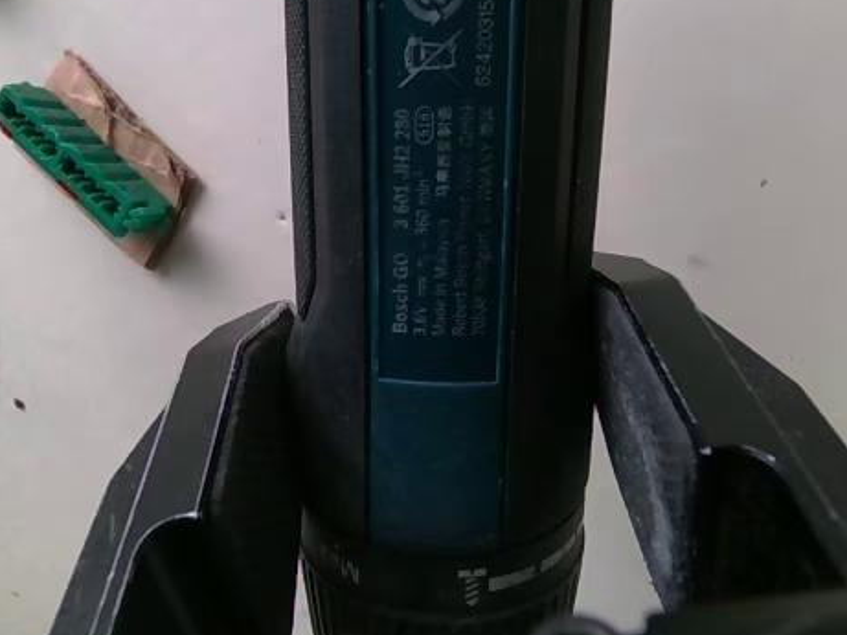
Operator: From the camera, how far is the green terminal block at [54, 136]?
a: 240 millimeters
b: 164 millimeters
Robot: b
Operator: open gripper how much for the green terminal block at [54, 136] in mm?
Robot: 14 millimeters
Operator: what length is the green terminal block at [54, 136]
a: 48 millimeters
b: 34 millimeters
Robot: a
